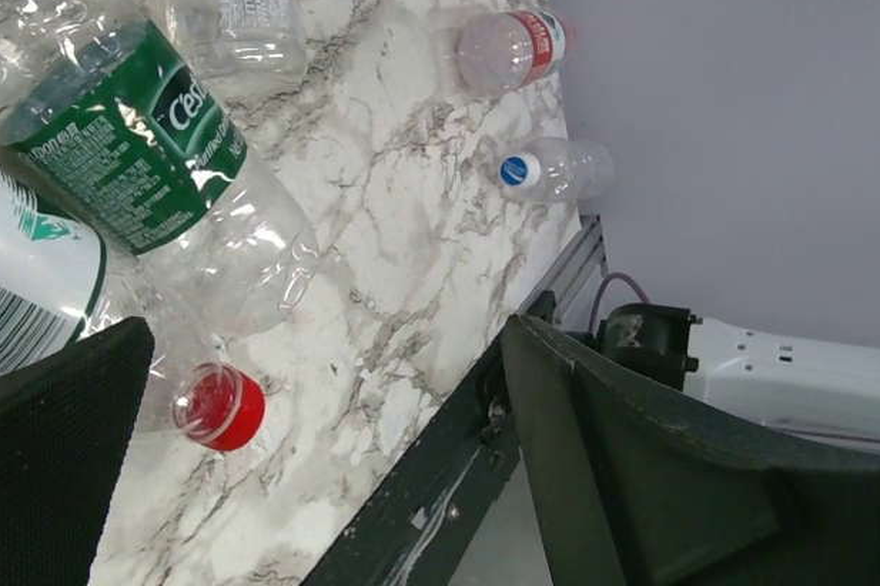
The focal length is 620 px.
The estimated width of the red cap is 2.8 centimeters.
